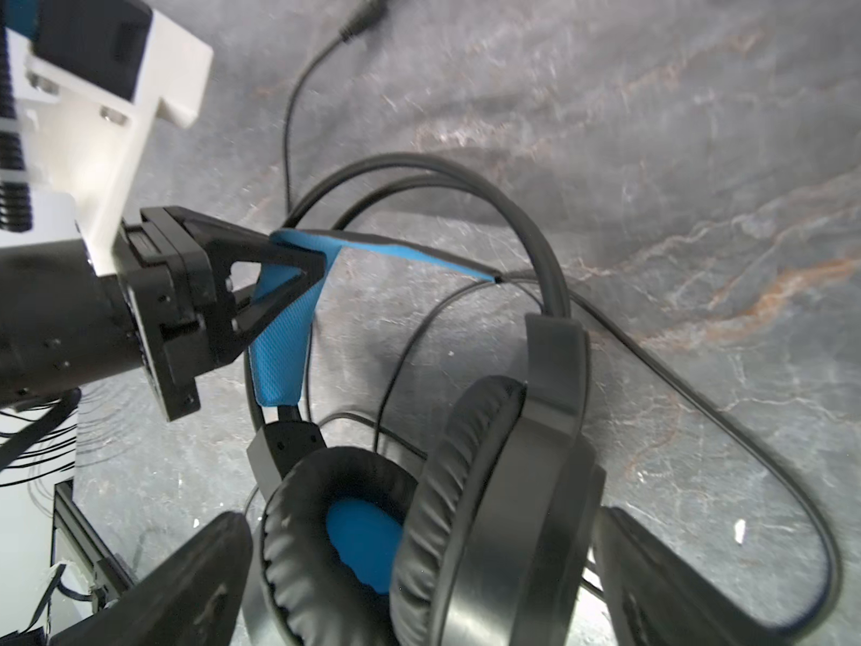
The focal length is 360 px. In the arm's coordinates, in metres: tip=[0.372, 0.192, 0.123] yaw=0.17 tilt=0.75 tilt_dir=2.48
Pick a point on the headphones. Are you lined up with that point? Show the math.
Headphones: pixel (465, 597)
Going straight down, the gripper lands at: (529, 436)
Error right in the picture ≈ 0.011 m, after correcting for the viewing angle (in raw pixels, the point is left of the landing spot)
Error up in the picture ≈ -0.016 m
Picture right, in the arm's axes = (cos(yaw), sin(yaw)) = (cos(0.17), sin(0.17)) = (0.986, 0.169)
Picture up, in the arm's axes = (-sin(yaw), cos(yaw)) = (-0.169, 0.986)
Move = error right × picture right + error up × picture up = 0.011 × (0.986, 0.169) + (-0.016) × (-0.169, 0.986) = (0.014, -0.014) m
New position = tip + move = (0.372, 0.192) + (0.014, -0.014) = (0.386, 0.178) m
Length of the move = √(0.014² + (-0.014)²) = 0.01980 m
Lined up (within 0.02 m)? 0.01980 < 0.02, so yes
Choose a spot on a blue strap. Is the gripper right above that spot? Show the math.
Blue strap: pixel (279, 346)
Going straight down, the gripper lands at: (529, 436)
Error right in the picture ≈ -0.130 m
Error up in the picture ≈ 0.045 m
Picture right, in the arm's axes = (cos(yaw), sin(yaw)) = (cos(0.17), sin(0.17)) = (0.986, 0.169)
Picture up, in the arm's axes = (-sin(yaw), cos(yaw)) = (-0.169, 0.986)
Move = error right × picture right + error up × picture up = -0.130 × (0.986, 0.169) + 0.045 × (-0.169, 0.986) = (-0.136, 0.022) m
New position = tip + move = (0.372, 0.192) + (-0.136, 0.022) = (0.236, 0.214) m
Length of the move = √((-0.136)² + 0.022²) = 0.138 m
Lined up (within 0.02 m)? 0.138 ≥ 0.02, so no
